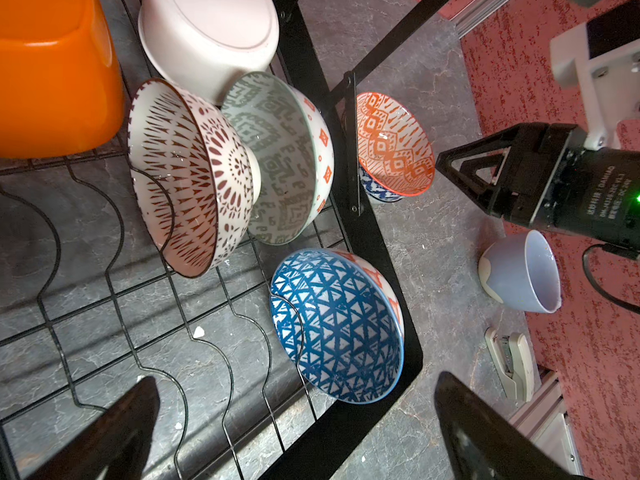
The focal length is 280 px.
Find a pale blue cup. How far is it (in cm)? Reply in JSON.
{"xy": [521, 272], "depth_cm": 40.0}
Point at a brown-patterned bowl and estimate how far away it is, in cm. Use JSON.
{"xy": [183, 178], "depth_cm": 22.4}
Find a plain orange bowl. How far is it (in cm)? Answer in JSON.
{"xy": [2, 70], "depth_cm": 12.3}
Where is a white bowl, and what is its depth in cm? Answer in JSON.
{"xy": [204, 31], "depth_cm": 19.6}
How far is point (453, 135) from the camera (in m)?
0.51
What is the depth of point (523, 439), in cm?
6.5
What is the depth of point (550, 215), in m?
0.20
